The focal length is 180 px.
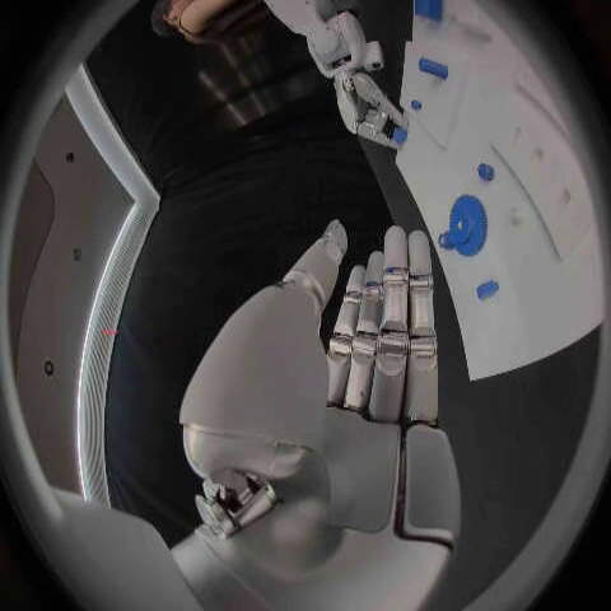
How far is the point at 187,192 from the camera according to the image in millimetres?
1063

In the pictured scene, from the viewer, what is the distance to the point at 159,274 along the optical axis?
81.3cm

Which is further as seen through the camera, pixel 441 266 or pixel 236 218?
pixel 236 218

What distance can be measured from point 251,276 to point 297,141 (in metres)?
0.963

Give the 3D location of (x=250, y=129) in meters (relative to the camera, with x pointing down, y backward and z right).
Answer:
(-1.159, -1.081, -0.490)

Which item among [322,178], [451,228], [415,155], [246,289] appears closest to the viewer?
[451,228]

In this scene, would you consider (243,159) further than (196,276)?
Yes

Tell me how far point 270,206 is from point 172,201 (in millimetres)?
1008

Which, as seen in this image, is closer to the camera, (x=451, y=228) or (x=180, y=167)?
(x=451, y=228)

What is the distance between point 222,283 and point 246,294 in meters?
0.150

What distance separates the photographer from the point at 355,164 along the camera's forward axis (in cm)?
90.4

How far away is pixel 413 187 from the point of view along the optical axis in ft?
0.903

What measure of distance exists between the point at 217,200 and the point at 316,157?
68.5 cm

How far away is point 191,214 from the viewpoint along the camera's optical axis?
95.2 cm

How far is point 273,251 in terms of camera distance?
2.418ft

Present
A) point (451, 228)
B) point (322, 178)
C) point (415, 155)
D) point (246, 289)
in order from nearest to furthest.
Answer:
point (451, 228) < point (415, 155) < point (246, 289) < point (322, 178)

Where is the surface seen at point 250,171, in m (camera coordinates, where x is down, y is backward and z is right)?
(-0.741, -1.007, -0.410)

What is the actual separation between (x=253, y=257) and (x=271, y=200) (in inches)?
12.35

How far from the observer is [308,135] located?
1076 millimetres

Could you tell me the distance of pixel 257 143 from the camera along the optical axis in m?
1.102

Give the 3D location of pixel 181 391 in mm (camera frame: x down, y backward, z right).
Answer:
(287, -575, -542)

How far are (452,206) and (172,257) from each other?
123.2 centimetres

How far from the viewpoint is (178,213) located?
38.98 inches
